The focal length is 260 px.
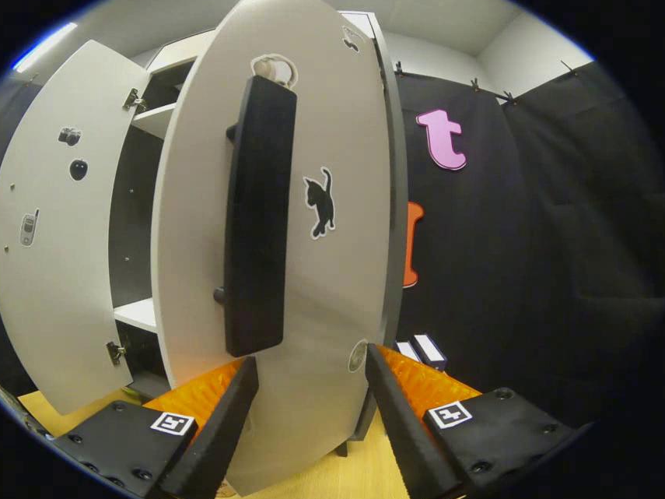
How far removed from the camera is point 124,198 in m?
0.352

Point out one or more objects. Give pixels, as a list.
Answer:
- long black handle [257,212]
- cat sticker [320,200]

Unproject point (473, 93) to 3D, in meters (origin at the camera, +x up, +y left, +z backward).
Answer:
(0.775, -0.663, -0.769)

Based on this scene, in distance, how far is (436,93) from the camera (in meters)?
0.781

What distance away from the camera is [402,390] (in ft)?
0.305

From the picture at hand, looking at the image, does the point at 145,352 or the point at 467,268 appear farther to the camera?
the point at 467,268

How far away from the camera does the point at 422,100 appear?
0.780 m

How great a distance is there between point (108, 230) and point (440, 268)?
895 mm

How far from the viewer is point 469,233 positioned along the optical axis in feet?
2.505

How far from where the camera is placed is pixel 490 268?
0.763 metres

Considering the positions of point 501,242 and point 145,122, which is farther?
point 501,242

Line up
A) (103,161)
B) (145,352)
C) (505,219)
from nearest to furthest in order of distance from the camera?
(103,161) < (145,352) < (505,219)

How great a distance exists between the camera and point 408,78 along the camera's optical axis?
79.5cm

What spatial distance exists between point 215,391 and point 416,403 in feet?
0.300

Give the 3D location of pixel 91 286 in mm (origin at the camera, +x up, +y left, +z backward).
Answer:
(-75, 405, -267)

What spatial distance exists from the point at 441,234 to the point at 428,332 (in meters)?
0.378

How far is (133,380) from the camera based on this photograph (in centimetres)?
33.9

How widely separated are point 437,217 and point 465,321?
1.406 feet
